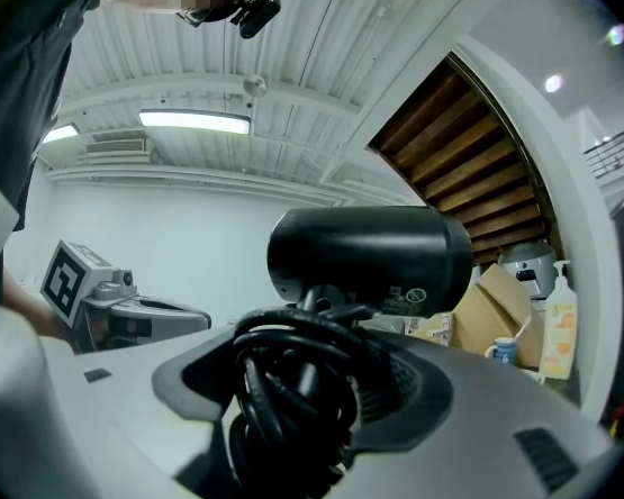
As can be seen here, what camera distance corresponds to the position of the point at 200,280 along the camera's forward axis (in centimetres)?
223.9

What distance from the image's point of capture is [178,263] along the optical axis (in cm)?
215.2

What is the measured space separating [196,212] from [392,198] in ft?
10.902

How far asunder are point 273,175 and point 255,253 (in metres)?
1.331

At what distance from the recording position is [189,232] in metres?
2.272

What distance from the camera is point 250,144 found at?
1969mm

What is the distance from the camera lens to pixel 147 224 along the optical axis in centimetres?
202.9

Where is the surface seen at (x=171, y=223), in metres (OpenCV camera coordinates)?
(-2.217, -0.416, 2.180)

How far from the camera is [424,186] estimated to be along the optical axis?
190.0cm

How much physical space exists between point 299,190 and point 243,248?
126.5cm

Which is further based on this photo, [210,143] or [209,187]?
[209,187]

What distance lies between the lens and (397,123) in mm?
1462

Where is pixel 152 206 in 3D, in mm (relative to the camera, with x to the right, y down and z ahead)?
(-2605, -710, 2077)

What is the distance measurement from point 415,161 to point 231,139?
230.5 centimetres

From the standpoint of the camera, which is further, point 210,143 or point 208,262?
point 208,262

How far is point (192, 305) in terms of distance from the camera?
2.141m

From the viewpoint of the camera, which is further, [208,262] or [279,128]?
[208,262]

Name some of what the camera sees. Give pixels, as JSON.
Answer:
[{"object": "coiled cord", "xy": [295, 395]}]
